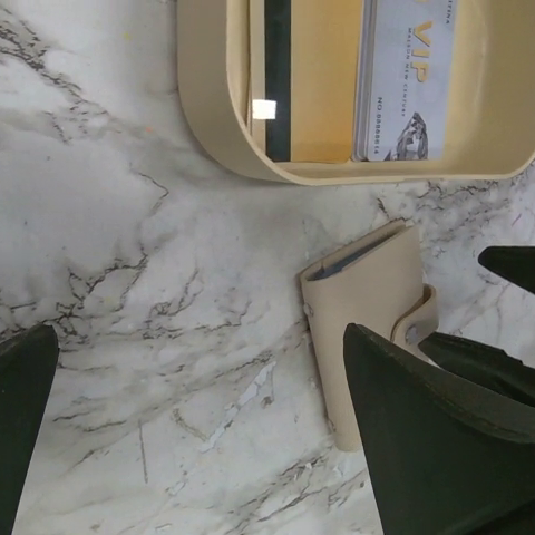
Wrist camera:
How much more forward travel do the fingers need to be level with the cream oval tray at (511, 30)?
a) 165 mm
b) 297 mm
a) 165 mm
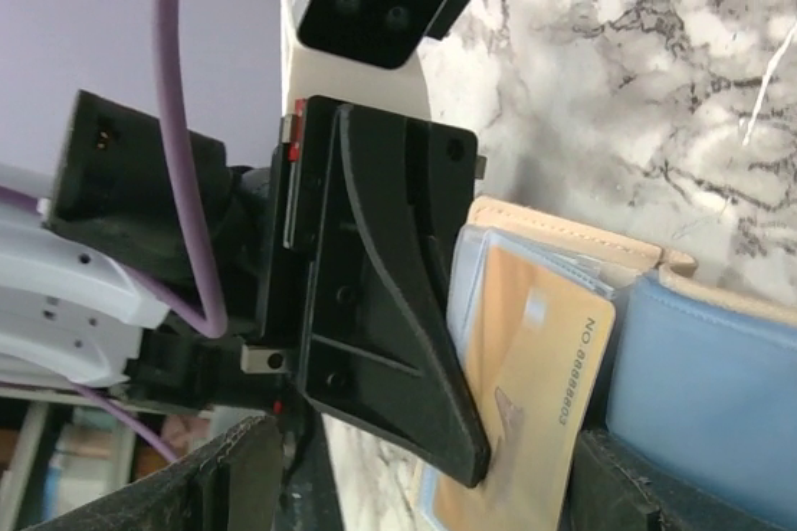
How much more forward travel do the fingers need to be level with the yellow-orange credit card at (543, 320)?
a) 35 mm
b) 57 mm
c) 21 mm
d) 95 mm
c) 21 mm
